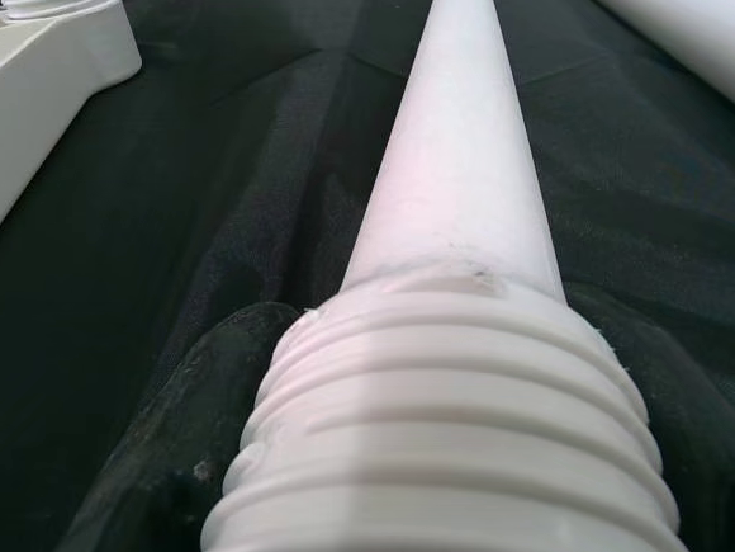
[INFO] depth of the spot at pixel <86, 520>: 57 millimetres
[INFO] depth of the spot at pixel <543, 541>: 48 millimetres
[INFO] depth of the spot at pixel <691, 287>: 122 millimetres
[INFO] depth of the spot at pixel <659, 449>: 63 millimetres
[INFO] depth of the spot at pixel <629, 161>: 166 millimetres
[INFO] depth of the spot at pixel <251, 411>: 65 millimetres
